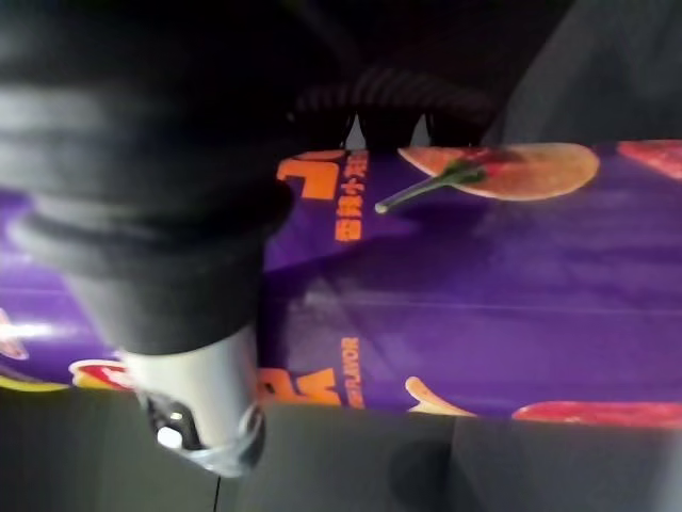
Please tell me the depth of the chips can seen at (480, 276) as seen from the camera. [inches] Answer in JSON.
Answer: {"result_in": 2.7}
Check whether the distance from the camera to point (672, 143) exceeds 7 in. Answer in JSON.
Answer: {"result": false}
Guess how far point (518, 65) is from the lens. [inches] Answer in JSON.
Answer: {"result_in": 2.6}
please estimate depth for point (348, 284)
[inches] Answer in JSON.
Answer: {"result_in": 2.8}
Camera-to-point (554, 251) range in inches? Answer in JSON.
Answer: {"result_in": 2.7}
